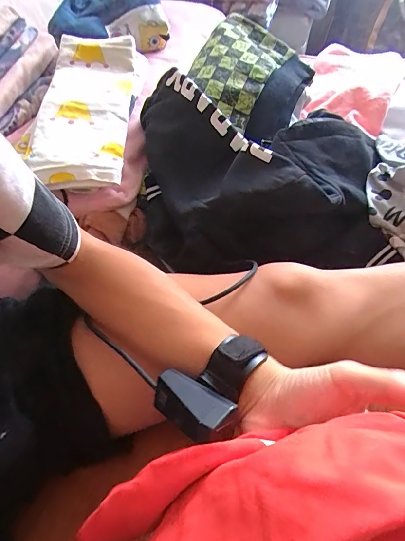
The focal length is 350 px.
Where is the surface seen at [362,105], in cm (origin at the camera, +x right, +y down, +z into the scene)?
(30.7, -31.7, 67.9)

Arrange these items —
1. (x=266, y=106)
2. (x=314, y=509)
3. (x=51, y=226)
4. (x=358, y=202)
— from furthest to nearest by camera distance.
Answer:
(x=266, y=106) → (x=358, y=202) → (x=51, y=226) → (x=314, y=509)

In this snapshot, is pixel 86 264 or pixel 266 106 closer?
pixel 86 264

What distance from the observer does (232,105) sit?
0.521m

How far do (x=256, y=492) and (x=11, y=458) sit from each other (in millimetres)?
232

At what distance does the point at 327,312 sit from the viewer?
374 mm

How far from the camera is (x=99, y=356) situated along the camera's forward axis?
0.359 meters

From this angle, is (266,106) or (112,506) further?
(266,106)

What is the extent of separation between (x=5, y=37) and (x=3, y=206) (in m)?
0.471

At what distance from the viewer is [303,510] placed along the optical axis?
151mm

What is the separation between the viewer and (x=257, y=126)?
59.3 centimetres

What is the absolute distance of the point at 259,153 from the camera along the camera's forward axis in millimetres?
440

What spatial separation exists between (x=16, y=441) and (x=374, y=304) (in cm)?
37.5

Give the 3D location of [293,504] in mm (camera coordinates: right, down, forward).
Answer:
(40, 104, 157)

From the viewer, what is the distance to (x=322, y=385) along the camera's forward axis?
0.235 metres

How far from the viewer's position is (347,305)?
14.89 inches

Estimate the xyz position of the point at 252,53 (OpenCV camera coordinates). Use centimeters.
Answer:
(7.6, -33.1, 54.0)

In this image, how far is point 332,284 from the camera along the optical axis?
0.380 meters

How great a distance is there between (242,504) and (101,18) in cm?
84.1

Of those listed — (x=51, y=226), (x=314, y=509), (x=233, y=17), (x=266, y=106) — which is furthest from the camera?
(x=233, y=17)

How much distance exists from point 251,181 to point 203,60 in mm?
250

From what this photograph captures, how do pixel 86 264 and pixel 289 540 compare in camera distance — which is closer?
pixel 289 540

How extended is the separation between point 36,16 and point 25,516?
1011mm
